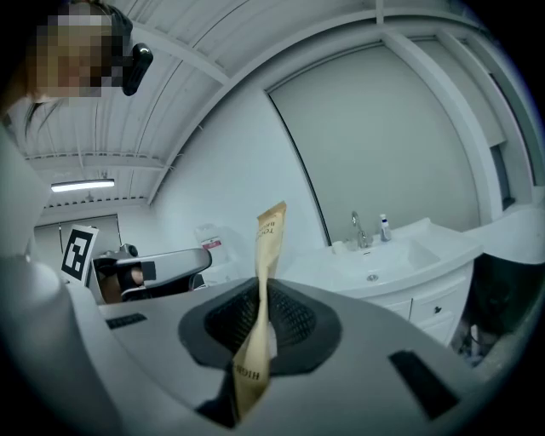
<question>Find the depth of the flat tan paper toothbrush packet at pixel [271, 235]. Give it in cm. Round it. Return JSON.</question>
<answer>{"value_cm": 12}</answer>
<question>From the camera's viewpoint, is the surface at [270, 174] closer in than the surface at [238, 223]? Return JSON.</question>
<answer>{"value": true}</answer>
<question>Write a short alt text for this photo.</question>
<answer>Fisheye view of a slim tan packet in front of a dark gripper, in a white room with a washbasin and a person at the upper left.</answer>
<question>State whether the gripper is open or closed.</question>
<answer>The gripper looks closed around a narrow tan packet.</answer>
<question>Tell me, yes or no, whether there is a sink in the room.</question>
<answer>Yes, there is a white sink on the right.</answer>
